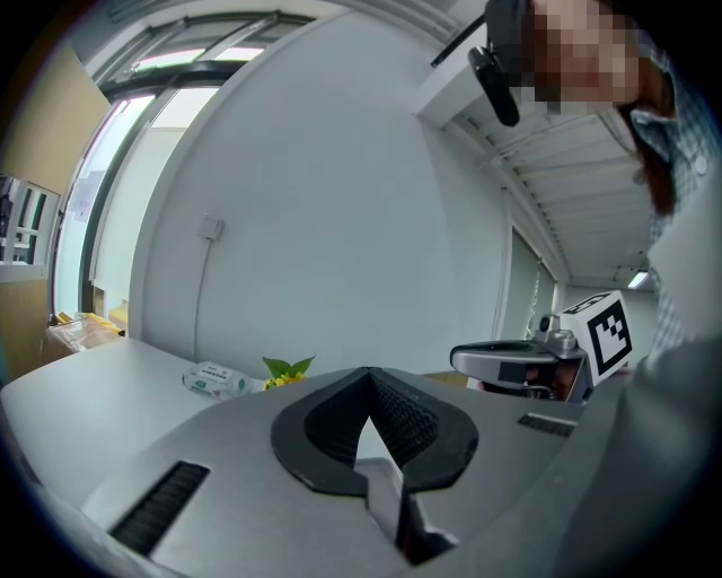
So how far away from us is the surface at [448, 332] in this picture? Tell me briefly.
Answer: The camera is separated from the surface at [448, 332] by 993 millimeters.
the camera and the surface at [438, 369] more than 400 millimeters apart?
Answer: Yes
the camera and the surface at [320, 300] less than 1000 millimeters apart?
Answer: Yes
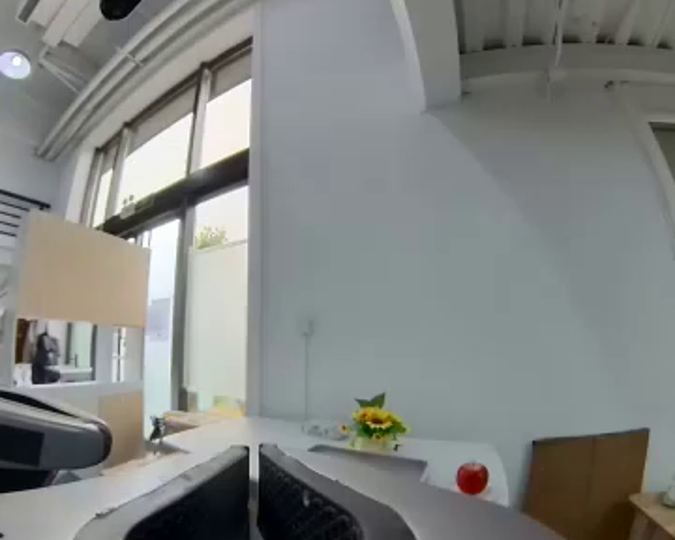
So how far away from us is the surface at [169, 357] in this picture? Tell me briefly.
Answer: The camera is separated from the surface at [169, 357] by 2067 millimeters.
the camera and the surface at [182, 55] more than 1000 millimeters apart?
Answer: Yes
the camera and the surface at [145, 162] less than 1300 millimeters apart?
Answer: No
